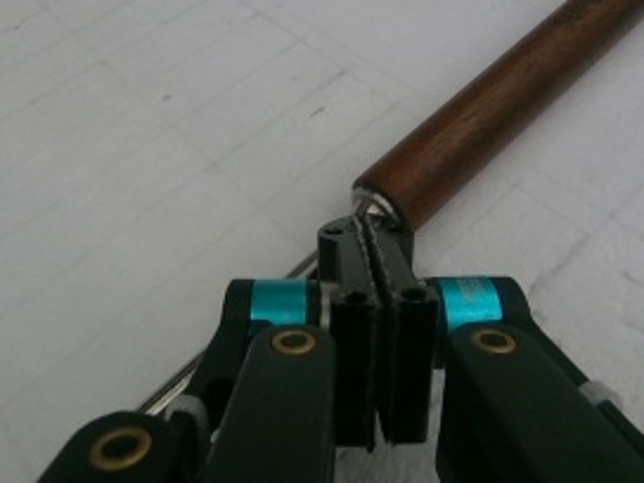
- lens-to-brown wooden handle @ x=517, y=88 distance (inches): 4.7
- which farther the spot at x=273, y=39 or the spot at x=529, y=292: spot at x=273, y=39
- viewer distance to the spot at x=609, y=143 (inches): 5.0
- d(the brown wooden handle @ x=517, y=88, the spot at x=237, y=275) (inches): 3.0
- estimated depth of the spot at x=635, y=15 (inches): 5.5
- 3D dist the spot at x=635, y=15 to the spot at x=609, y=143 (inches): 1.6
